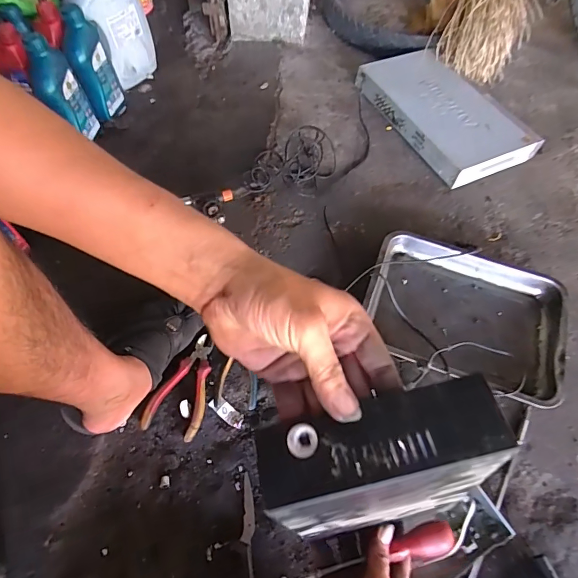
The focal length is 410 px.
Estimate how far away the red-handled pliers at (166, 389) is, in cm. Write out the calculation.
Opposite edges: (208, 335), (142, 430)
True size across the line of sight: about 19.5 cm
Apparent size = sqrt((208 - 142)^2 + (430 - 335)^2) = 116 px
Depth = focal length * true size / apparent size = 410 * 19.5 / 116 = 68.9 cm
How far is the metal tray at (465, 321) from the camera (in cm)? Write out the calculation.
Opposite edges: (367, 287), (566, 350)
True size across the line of sight: about 38.8 cm
Apparent size = sqrt((566 - 367)^2 + (350 - 287)^2) = 209 px
Depth = focal length * true size / apparent size = 410 * 38.8 / 209 = 76.1 cm
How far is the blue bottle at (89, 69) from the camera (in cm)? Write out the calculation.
Opposite edges: (66, 3), (112, 118)
True size across the line of sight: about 29.8 cm
Apparent size = sqrt((112 - 66)^2 + (118 - 3)^2) = 124 px
Depth = focal length * true size / apparent size = 410 * 29.8 / 124 = 98.5 cm
